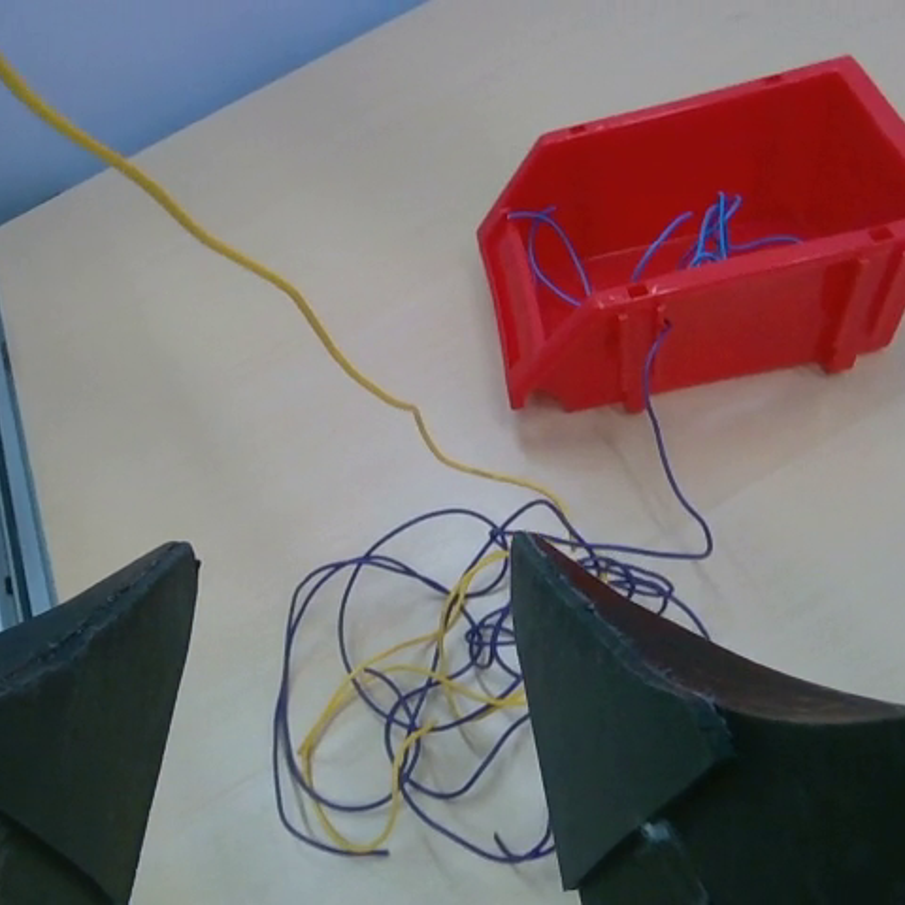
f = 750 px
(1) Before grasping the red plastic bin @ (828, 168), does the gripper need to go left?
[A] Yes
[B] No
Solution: B
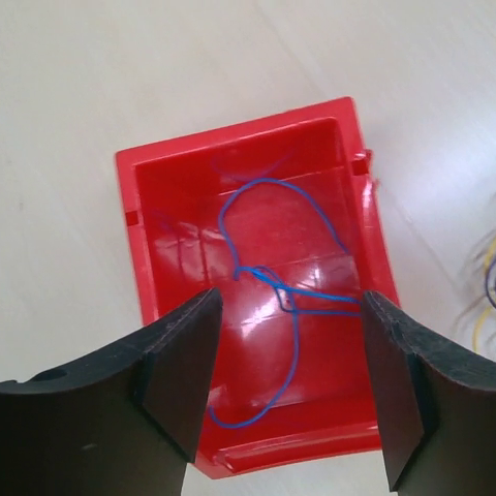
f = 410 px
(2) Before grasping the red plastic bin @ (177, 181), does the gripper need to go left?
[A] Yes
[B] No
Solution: A
